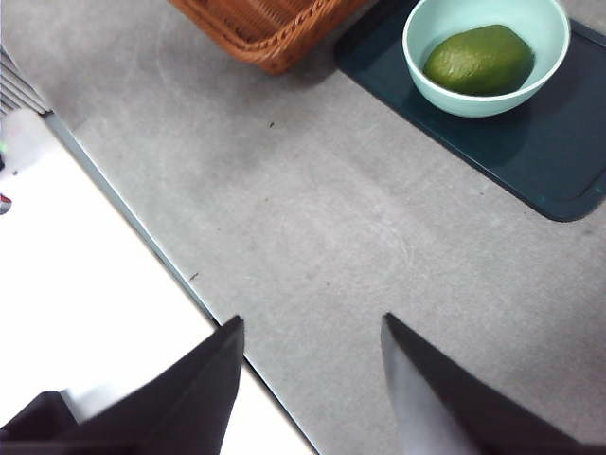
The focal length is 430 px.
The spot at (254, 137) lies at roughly 40.6 cm from the camera.
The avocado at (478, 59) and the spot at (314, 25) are 13.8 cm apart.
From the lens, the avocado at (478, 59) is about 32.4 cm away.
